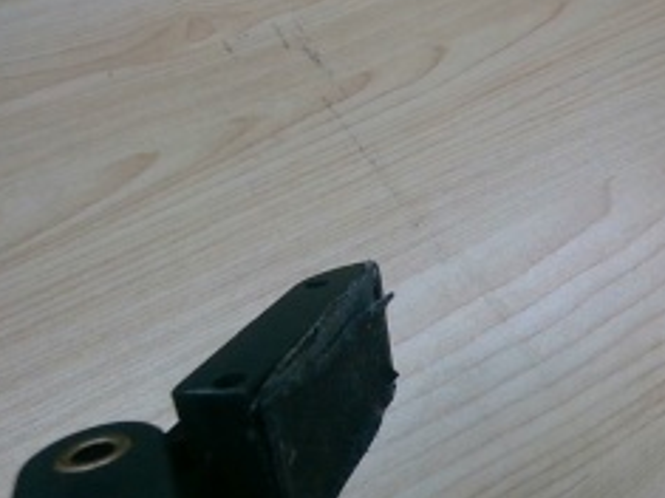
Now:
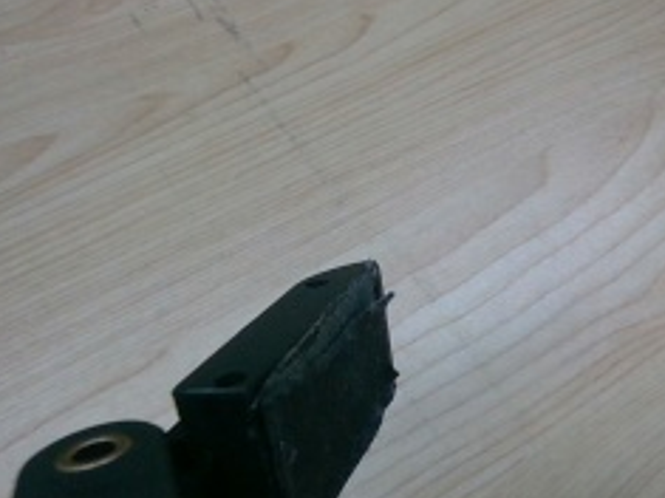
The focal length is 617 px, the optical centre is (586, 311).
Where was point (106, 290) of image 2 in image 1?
[202, 299]
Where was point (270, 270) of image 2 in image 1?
hidden
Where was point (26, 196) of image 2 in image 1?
[132, 210]
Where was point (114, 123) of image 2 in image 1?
[209, 143]
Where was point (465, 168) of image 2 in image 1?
[533, 195]
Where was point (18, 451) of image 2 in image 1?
hidden
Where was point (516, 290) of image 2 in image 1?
[582, 313]
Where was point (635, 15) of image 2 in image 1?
out of view
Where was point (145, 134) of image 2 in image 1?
[237, 154]
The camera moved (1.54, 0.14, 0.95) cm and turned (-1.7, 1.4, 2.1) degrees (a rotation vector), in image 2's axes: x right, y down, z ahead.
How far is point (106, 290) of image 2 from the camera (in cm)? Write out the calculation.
In image 1: (202, 299)
Lens distortion: small
Without the rotation = (202, 299) rotated by (1.7, -1.4, -2.1) degrees = (180, 295)
Disparity in x = 180 − 106 = 74 px
Pixels from centre = 180 − 586 = -406 px
Depth = (focal length × move right − pixels from centre × move ahead) / disparity = (617 × 1.54 − (-406) × 0.95) / 74 = (950.18 − (-385.7)) / 74 = 1335.88 / 74 = 18.1 cm
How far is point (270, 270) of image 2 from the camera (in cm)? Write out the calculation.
In image 1: hidden, so can't triangulate
Depth ≈ 18.6 cm
